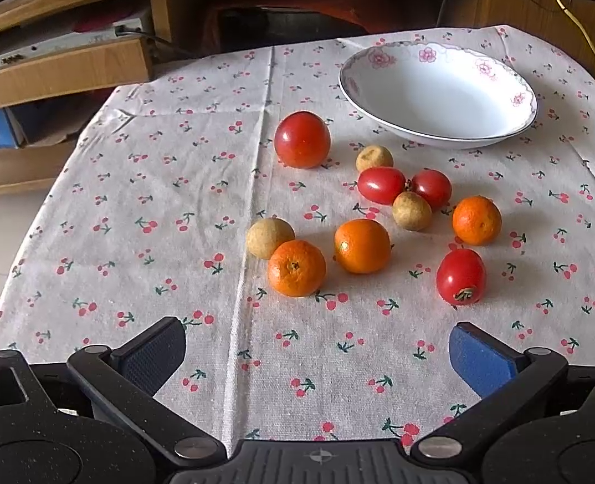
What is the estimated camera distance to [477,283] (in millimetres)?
218

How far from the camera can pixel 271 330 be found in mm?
231

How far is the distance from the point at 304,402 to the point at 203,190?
0.589ft

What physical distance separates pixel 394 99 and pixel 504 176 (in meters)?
0.130

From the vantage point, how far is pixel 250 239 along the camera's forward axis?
255mm

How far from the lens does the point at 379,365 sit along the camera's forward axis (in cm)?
21.4

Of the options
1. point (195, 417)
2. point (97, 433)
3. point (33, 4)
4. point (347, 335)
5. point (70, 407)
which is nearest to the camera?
point (97, 433)

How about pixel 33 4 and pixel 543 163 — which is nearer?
pixel 543 163

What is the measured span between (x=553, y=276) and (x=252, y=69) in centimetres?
37.3

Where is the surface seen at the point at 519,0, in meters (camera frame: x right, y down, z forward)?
(0.280, -0.307, 0.407)

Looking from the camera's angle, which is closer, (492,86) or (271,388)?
(271,388)

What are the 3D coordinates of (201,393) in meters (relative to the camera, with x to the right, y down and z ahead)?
(-0.052, 0.081, 0.208)

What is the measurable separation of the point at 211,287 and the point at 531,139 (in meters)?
0.304

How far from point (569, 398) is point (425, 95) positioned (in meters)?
0.351

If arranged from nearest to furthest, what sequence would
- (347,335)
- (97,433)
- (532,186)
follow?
(97,433) < (347,335) < (532,186)

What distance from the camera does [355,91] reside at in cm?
35.2

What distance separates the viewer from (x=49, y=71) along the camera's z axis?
431 millimetres

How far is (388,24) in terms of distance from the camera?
1.630 feet

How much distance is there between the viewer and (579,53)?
435 mm

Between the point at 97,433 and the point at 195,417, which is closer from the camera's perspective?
the point at 97,433

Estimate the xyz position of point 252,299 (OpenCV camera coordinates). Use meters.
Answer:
(-0.027, 0.034, 0.246)

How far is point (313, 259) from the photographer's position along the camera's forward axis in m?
0.231

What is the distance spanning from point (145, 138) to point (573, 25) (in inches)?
21.59
